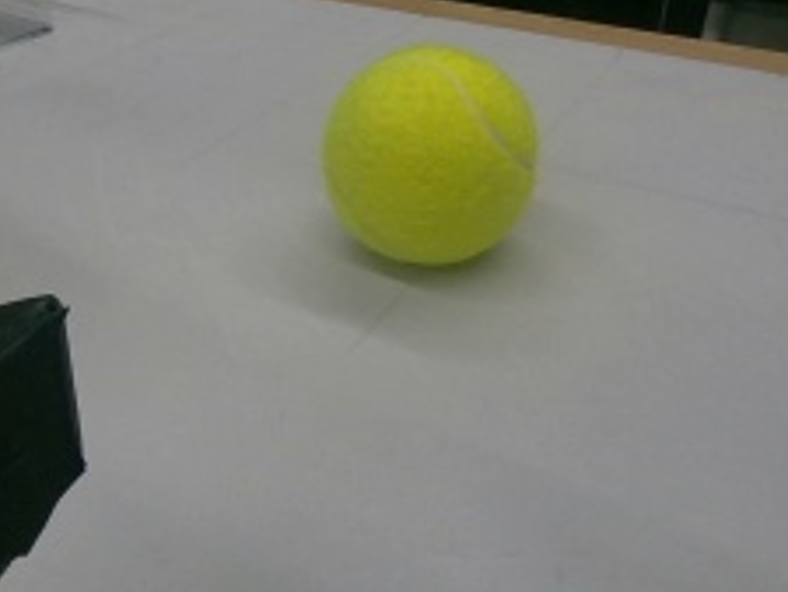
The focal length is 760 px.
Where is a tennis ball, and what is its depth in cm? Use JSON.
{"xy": [429, 138], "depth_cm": 20.5}
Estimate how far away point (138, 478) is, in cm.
18.0
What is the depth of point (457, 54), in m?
0.22
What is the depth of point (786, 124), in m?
0.33
